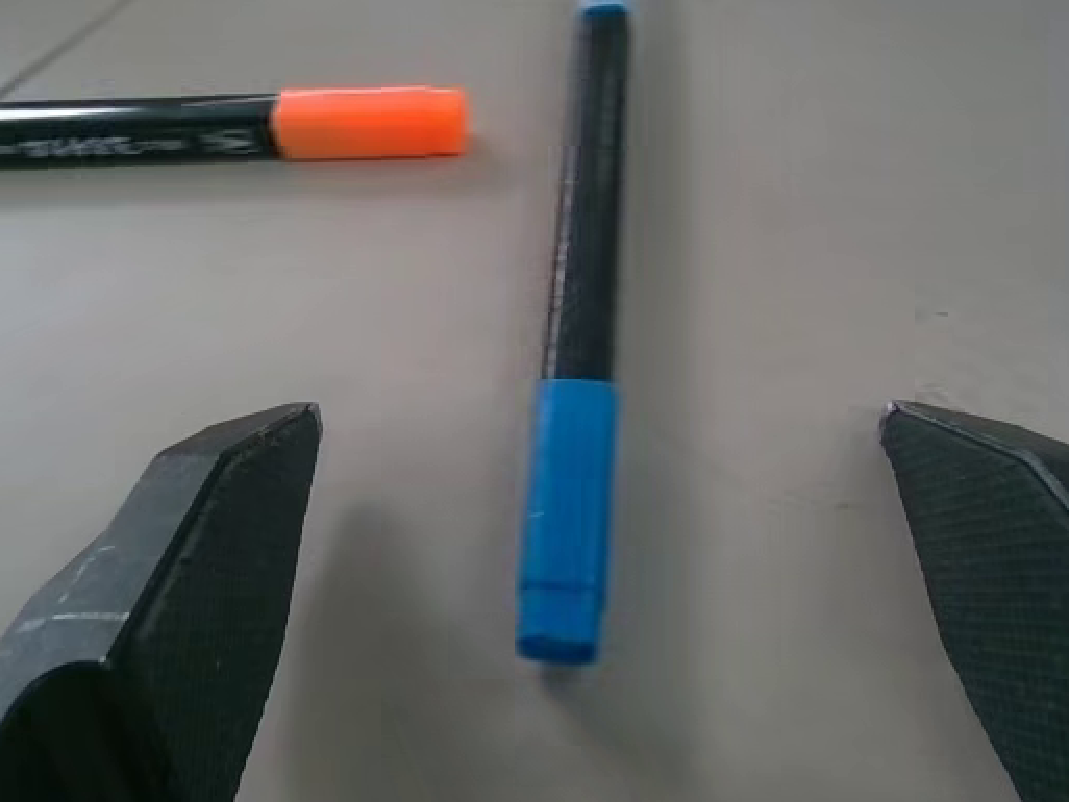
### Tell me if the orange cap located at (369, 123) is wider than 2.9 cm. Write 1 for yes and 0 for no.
0

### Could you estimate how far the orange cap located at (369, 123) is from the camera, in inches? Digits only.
5.8

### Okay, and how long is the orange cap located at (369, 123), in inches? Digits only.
1.4

